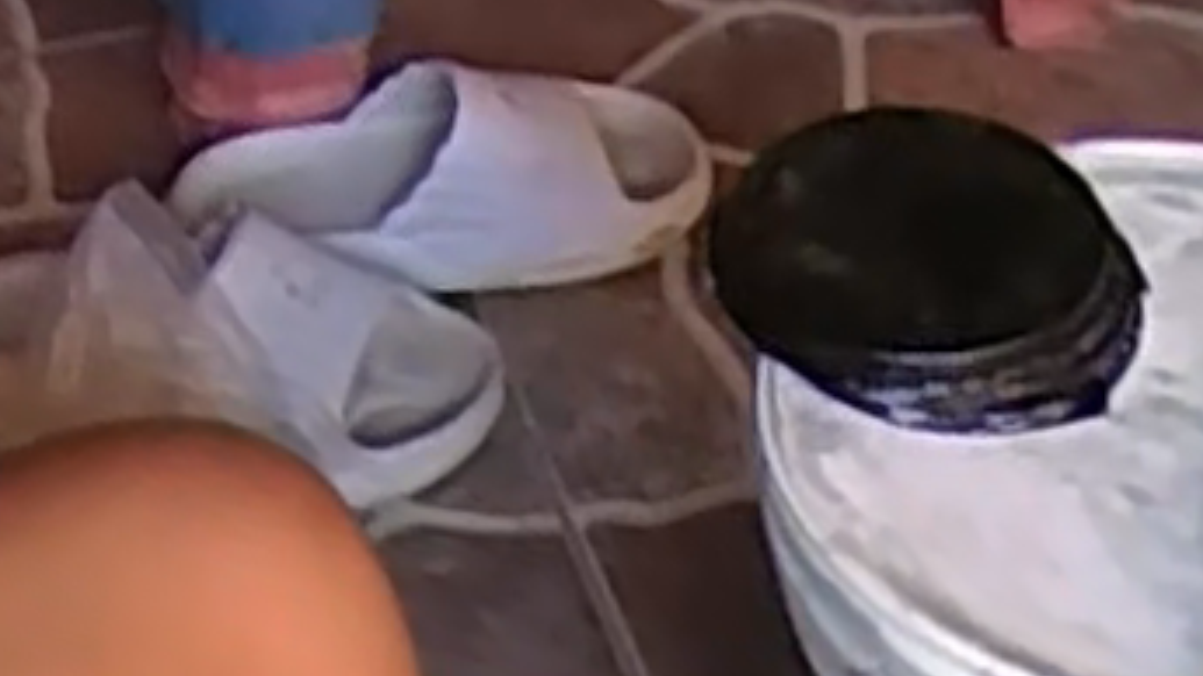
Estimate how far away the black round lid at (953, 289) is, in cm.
50.7
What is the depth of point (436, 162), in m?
0.78
